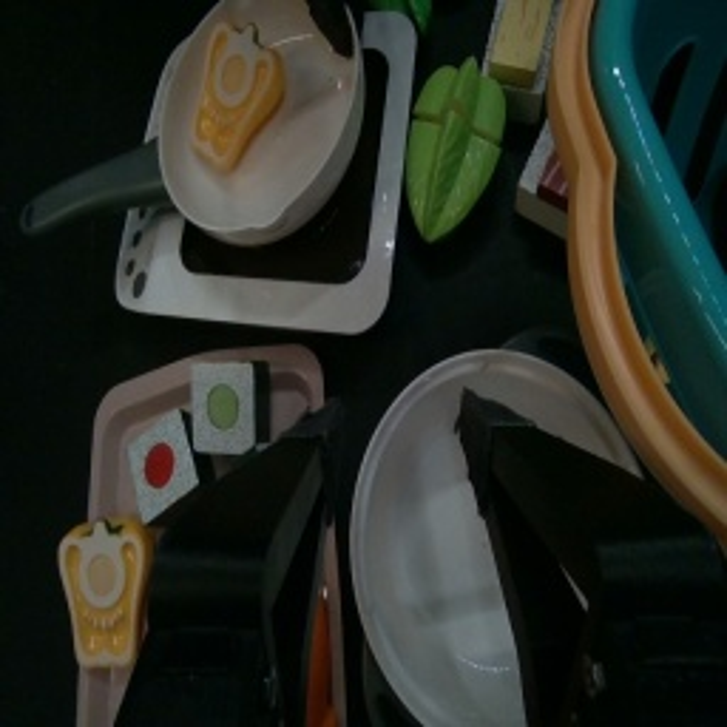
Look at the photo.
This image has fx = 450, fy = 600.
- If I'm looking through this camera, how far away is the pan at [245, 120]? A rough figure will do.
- Approx. 0.29 metres
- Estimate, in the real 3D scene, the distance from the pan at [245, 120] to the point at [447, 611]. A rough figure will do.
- Approx. 0.26 metres
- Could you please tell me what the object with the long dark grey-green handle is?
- It is a toy frying pan with a pale interior.
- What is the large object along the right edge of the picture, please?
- It is a teal plastic basket with an orange rim.
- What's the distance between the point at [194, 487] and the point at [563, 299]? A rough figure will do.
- Approx. 0.24 metres
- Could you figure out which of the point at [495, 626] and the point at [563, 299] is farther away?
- The point at [563, 299]
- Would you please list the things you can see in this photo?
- Toy pans, toy stove, toy sushi, toy pepper halves, green toy vegetable, pink tray, teal basket, black gripper jaws
